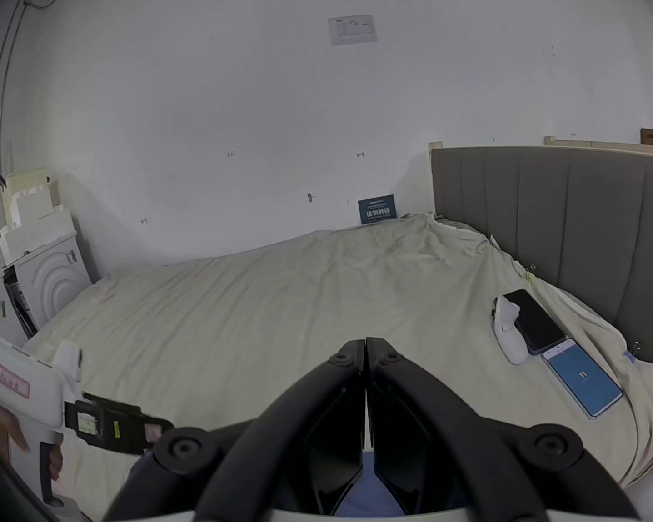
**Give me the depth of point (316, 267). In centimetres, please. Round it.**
83 centimetres

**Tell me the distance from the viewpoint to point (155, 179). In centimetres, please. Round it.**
116 centimetres

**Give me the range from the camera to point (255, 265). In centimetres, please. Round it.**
98 centimetres

